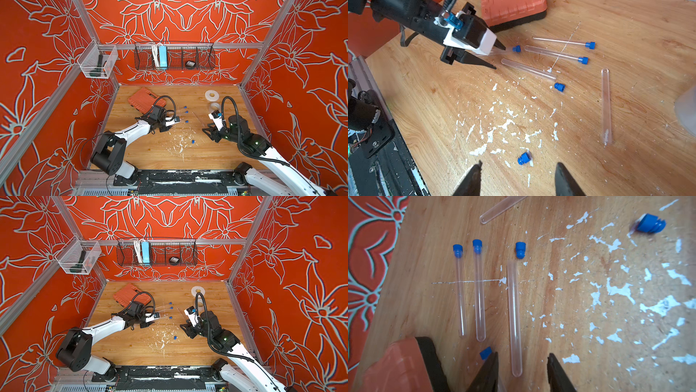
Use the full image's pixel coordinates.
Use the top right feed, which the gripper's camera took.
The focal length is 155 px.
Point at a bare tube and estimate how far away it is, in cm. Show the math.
Location: (605, 104)
Endpoints: (605, 69), (607, 143)
Size in pixels = √((607 − 605)² + (143 − 69)²) = 74 px
Physical size ≈ 14.9 cm
Depth = focal length × physical size ÷ size in pixels = 155 × 14.9 ÷ 74 = 31.2 cm
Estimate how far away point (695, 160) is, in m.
0.245
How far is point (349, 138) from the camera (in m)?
0.399
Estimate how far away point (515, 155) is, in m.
0.301
